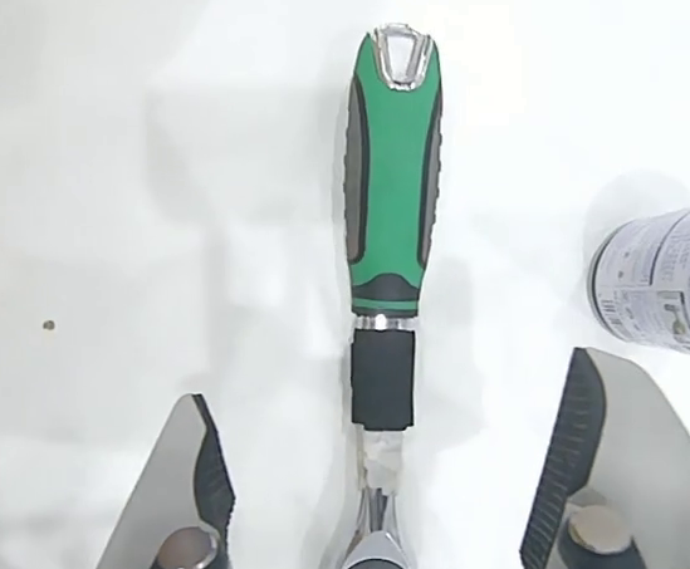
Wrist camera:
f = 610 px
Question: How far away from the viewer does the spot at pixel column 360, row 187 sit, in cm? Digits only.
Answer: 19

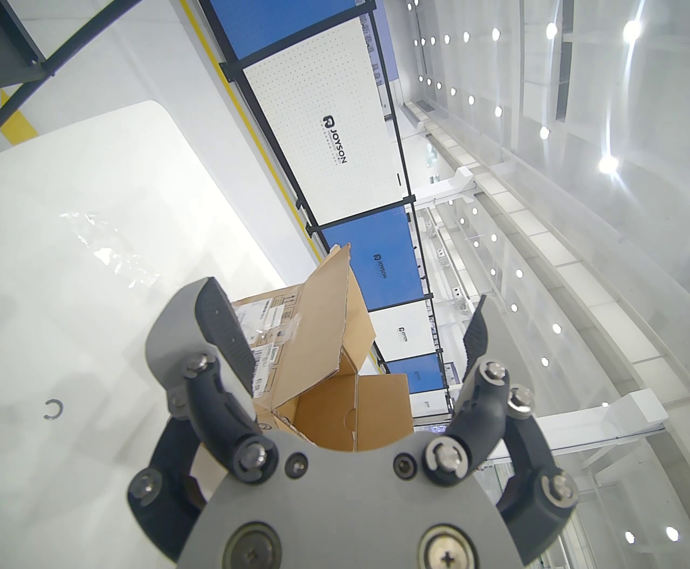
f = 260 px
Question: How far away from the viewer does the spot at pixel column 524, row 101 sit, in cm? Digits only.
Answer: 498

